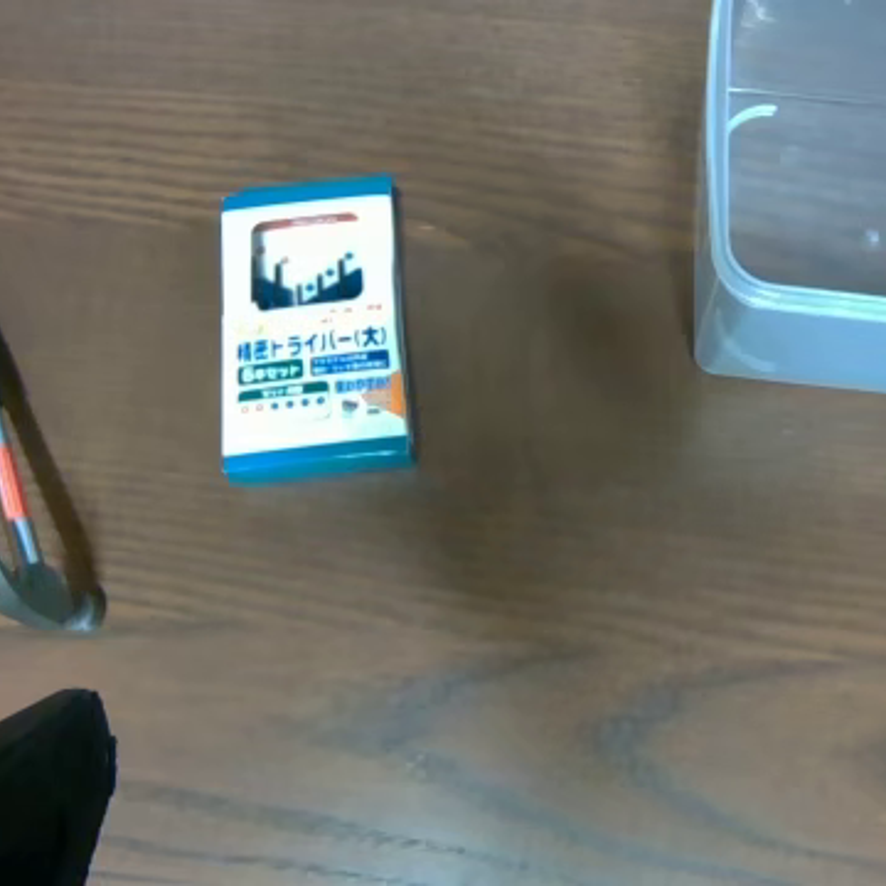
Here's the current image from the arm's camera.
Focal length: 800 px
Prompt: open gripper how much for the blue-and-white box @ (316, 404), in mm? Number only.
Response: 76

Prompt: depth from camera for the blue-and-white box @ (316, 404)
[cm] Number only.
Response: 33.1

